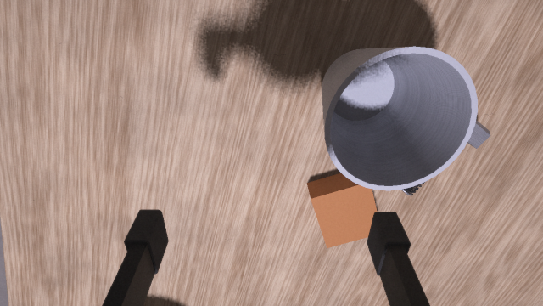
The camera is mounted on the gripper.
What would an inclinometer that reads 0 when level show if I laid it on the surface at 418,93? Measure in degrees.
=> 81
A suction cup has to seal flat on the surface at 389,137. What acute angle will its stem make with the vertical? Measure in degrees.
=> 81
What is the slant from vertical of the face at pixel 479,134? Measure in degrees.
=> 90
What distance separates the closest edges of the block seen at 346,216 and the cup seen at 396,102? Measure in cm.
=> 3.5
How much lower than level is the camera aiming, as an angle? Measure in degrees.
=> 64
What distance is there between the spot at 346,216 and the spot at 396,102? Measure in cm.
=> 9.6
